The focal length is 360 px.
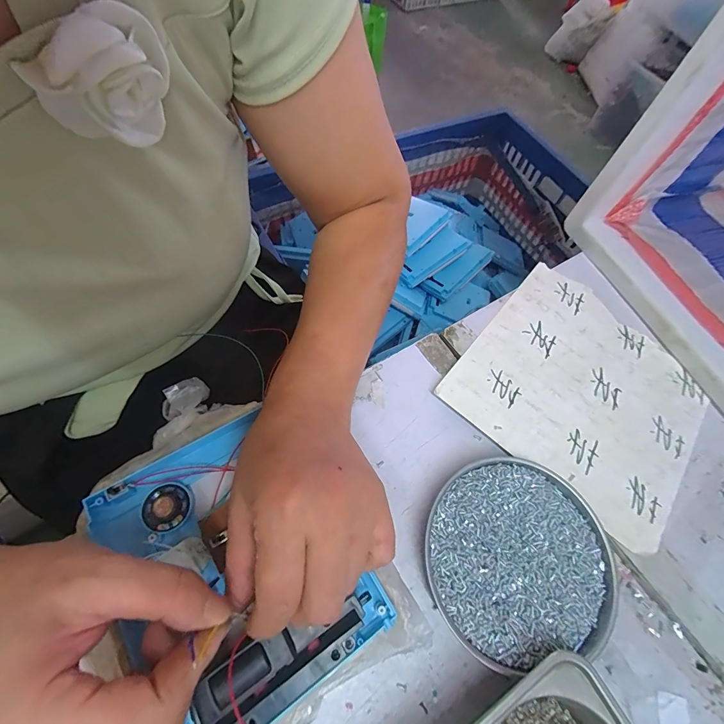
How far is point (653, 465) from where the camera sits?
31.9cm

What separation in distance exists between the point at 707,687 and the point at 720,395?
0.24m

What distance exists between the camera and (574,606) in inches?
10.00

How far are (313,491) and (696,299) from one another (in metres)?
0.46

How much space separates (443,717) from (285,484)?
7.98 inches

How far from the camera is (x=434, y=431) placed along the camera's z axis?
1.048ft

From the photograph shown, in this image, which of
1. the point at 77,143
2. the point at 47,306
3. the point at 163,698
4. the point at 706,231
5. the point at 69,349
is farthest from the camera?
the point at 706,231

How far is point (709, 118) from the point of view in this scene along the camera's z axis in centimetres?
35.9

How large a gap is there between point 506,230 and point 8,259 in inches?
49.54

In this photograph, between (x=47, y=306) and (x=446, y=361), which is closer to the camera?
(x=47, y=306)

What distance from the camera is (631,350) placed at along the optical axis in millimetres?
378

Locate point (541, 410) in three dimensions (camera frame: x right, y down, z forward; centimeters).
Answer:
(16.3, 4.4, 33.1)

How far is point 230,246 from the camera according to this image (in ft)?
0.85

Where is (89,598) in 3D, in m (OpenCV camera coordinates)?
(-0.111, 0.096, 0.149)

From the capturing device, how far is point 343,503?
0.590 feet

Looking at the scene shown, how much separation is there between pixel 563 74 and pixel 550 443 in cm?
264.8

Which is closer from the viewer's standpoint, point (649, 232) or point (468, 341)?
point (468, 341)

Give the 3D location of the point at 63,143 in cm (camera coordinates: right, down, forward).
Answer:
(-13.2, -9.7, 16.1)

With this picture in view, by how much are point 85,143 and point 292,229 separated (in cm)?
73.2

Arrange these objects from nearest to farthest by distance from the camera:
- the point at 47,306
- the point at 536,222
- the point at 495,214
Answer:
the point at 47,306 → the point at 536,222 → the point at 495,214

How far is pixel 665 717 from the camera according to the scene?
0.806 ft

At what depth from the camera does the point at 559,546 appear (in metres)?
0.27
